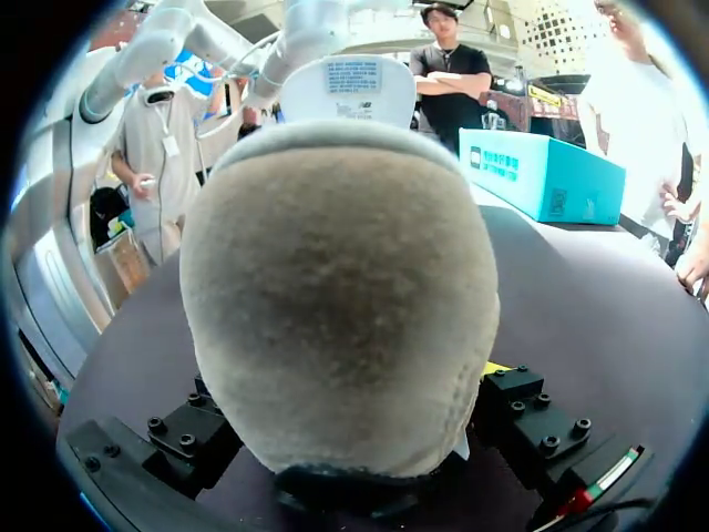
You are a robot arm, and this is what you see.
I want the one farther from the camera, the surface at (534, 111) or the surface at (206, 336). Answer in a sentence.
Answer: I think the surface at (534, 111).
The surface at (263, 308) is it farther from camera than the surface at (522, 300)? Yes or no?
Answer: no
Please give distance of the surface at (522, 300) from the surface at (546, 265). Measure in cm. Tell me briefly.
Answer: Estimated: 8.3 cm.
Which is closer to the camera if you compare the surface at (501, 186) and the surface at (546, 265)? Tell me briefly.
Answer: The surface at (546, 265).
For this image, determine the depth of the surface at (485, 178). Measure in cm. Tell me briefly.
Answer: Close to 45.0 cm.
